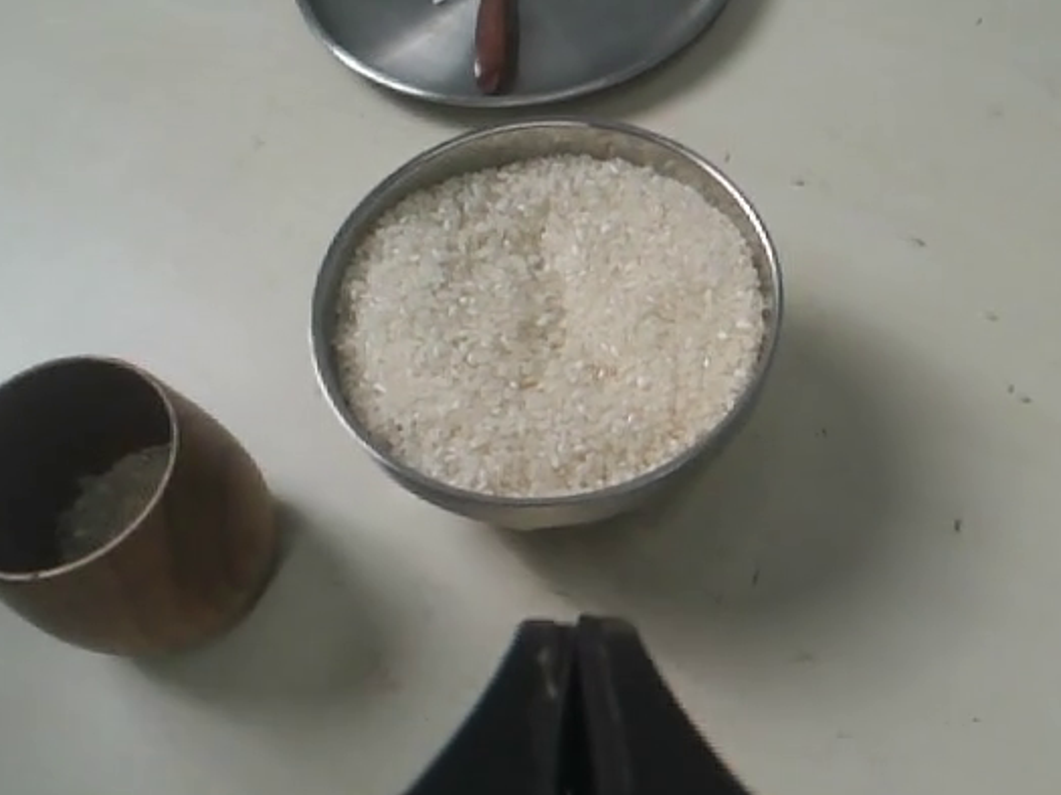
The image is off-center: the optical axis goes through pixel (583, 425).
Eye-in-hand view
Please provide the camera-relative position of the cup as an (x, y, z) triple in centimetres, using the convention x forward, y right, z down. -> 29.9, -14.8, 0.5
